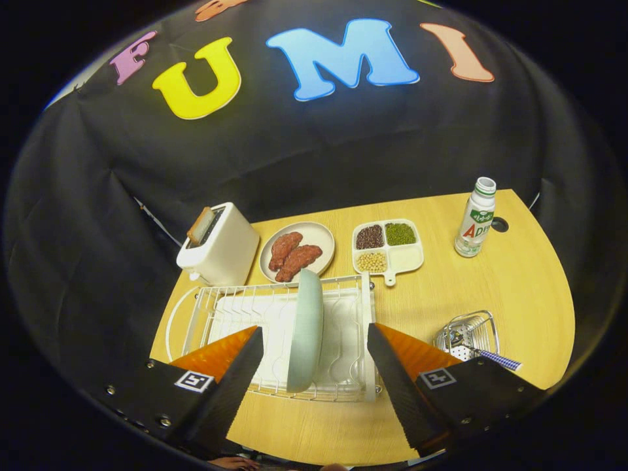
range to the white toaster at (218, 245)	17.7in
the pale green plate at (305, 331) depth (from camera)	7.3in
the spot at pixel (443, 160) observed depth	21.3in
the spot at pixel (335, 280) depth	14.2in
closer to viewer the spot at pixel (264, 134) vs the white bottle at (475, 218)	The white bottle at (475, 218)
